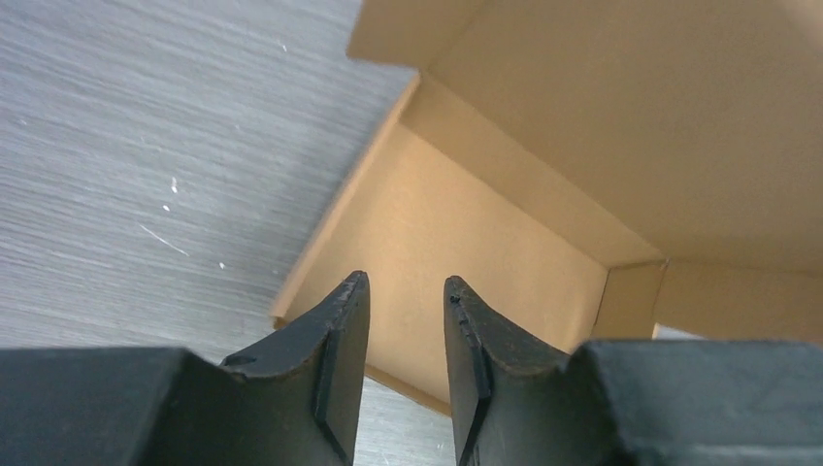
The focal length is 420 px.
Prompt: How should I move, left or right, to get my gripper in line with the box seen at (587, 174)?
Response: It's right for the box.

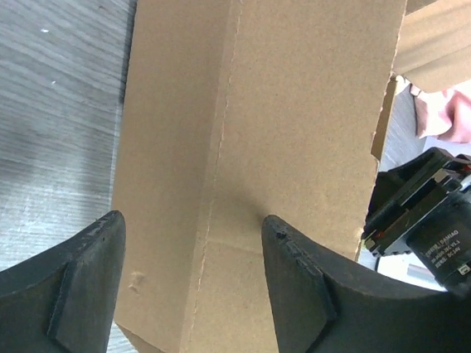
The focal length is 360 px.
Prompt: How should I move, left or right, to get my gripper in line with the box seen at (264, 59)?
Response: It's right for the box seen at (264, 59).

